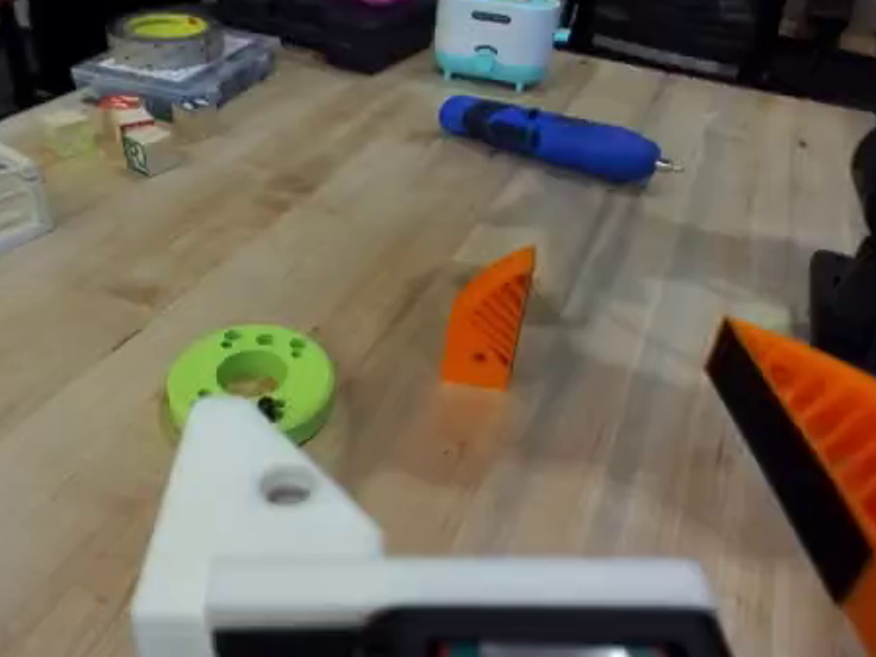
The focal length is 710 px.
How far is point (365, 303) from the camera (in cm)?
47.3
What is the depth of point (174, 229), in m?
0.531
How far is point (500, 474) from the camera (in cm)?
36.5
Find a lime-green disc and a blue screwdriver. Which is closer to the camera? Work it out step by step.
Lime-green disc: pixel (256, 361), depth: about 40.1 cm
Blue screwdriver: pixel (611, 153), depth: about 61.4 cm
Comparison: 40.1 < 61.4
Closer: lime-green disc
